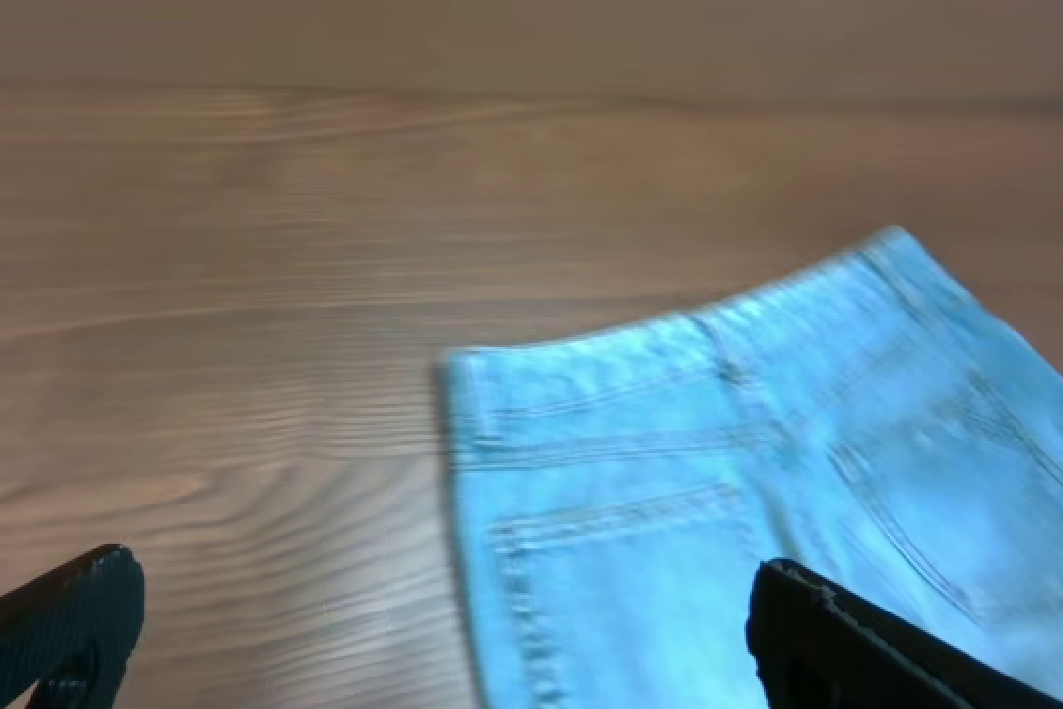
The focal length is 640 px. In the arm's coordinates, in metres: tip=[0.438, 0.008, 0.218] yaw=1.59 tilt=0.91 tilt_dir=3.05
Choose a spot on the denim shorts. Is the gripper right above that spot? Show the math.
Denim shorts: at (823, 422)
Spot straight below the gripper: (375, 634)
Error right in the picture ≈ 0.260 m
Error up in the picture ≈ 0.120 m
Picture right, in the arm's axes = (cos(yaw), sin(yaw)) = (cos(1.59), sin(1.59)) = (-0.019, 1.000)
Picture up, in the arm's axes = (-sin(yaw), cos(yaw)) = (-1.000, -0.019)
Move = error right · picture right + error up · picture up = 0.260 · (-0.019, 1.000) + 0.120 · (-1.000, -0.019) = (-0.125, 0.258) m
New position = tip + move = (0.438, 0.008) + (-0.125, 0.258) = (0.313, 0.266) m
Length of the move = √((-0.125)² + 0.258²) = 0.287 m
Lined up (within 0.02 m)? 0.287 ≥ 0.02, so no
